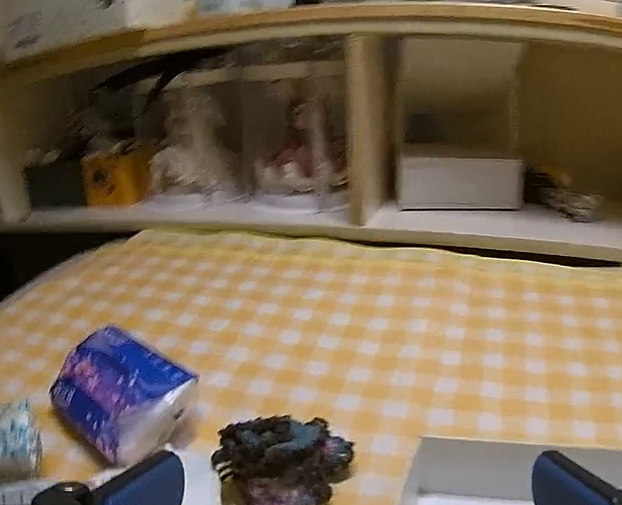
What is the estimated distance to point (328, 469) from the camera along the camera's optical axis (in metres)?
0.337

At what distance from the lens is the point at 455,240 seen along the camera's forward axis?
2.165ft

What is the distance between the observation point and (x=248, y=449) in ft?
1.082

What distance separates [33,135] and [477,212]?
2.737 ft

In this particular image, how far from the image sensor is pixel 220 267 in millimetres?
656

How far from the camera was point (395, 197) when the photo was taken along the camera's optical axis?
786mm

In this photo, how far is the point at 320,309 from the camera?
1.819 feet

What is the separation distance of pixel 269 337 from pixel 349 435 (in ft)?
0.497

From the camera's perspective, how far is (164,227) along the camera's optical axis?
0.796m

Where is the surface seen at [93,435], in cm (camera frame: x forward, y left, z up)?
(36.7, 16.7, -13.2)

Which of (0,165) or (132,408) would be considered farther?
(0,165)

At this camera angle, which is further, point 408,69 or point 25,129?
point 25,129

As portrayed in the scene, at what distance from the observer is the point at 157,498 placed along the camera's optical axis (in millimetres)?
117

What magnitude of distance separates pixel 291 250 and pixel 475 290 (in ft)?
0.783

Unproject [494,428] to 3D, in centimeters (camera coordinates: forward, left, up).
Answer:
(38.4, -14.1, -13.5)

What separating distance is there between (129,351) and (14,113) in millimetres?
734

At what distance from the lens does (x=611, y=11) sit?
1.893ft

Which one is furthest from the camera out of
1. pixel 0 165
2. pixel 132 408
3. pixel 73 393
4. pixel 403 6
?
pixel 0 165

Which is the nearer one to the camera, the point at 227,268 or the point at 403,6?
the point at 403,6

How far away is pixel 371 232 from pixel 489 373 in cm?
28.9

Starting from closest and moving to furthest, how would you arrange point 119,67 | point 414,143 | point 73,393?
point 73,393
point 414,143
point 119,67

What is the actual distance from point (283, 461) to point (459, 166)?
0.511 meters

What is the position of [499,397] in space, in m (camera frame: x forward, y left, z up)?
(0.414, -0.155, -0.118)
